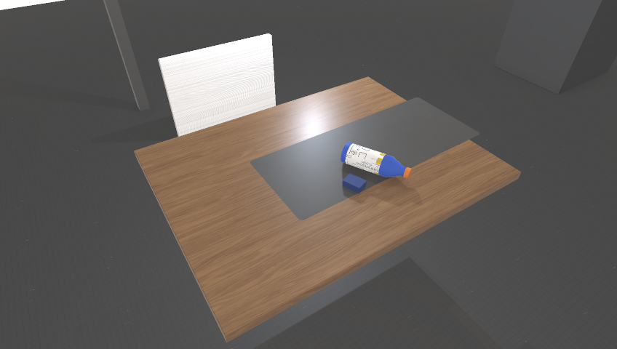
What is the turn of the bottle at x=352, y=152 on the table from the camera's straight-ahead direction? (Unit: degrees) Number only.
61
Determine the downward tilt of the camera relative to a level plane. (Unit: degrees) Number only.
41
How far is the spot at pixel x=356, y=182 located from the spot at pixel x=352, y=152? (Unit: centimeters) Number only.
9.5
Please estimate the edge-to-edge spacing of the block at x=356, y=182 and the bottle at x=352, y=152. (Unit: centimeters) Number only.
3.7
